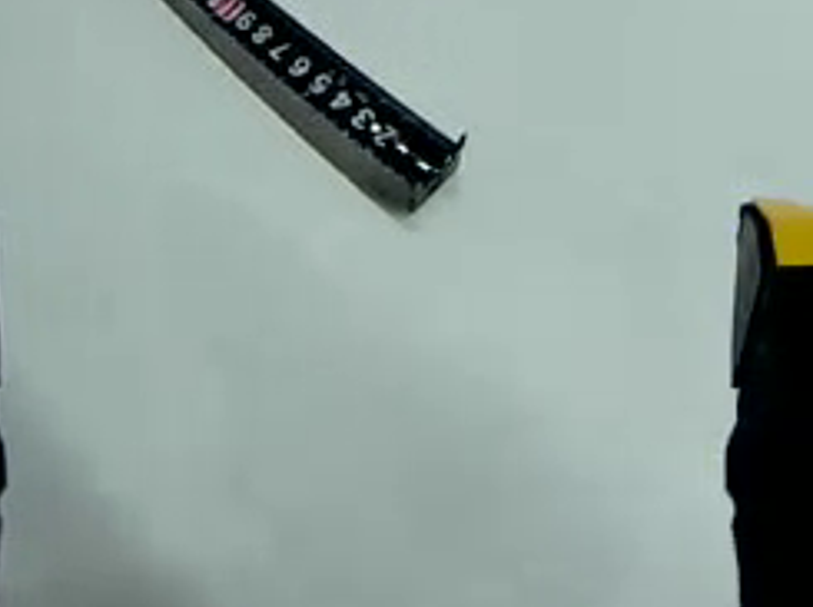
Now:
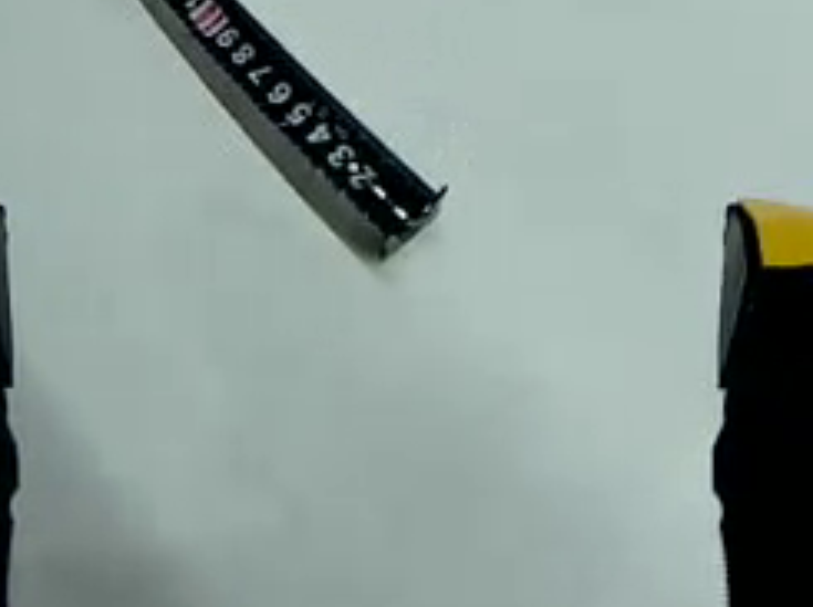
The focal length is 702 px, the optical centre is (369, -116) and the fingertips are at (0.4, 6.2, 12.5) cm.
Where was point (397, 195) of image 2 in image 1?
[419, 148]
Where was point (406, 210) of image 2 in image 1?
[428, 162]
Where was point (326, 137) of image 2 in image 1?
[348, 103]
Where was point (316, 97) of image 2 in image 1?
[336, 67]
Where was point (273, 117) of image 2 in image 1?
[296, 88]
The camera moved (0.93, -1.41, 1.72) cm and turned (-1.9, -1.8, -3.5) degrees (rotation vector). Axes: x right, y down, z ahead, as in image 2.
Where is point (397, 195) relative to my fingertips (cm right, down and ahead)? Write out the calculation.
Same point in image 1: (419, 148)
Lens distortion: too large to triangulate
Estimated depth ≈ 19.1 cm
Right of the camera ≈ 0.8 cm
Down from the camera ≈ 9.1 cm
Offset = (right, down, depth) − fingertips = (0.8, 9.1, 19.1) − (0.4, 6.2, 12.5) = (0.4, 2.9, 6.6) cm
Between the fingers? no
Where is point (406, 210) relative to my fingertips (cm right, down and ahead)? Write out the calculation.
Same point in image 1: (428, 162)
Lens distortion: too large to triangulate
Estimated depth ≈ 18.7 cm
Right of the camera ≈ 1.1 cm
Down from the camera ≈ 9.4 cm
Offset = (right, down, depth) − fingertips = (1.1, 9.4, 18.7) − (0.4, 6.2, 12.5) = (0.7, 3.2, 6.2) cm
Between the fingers? no
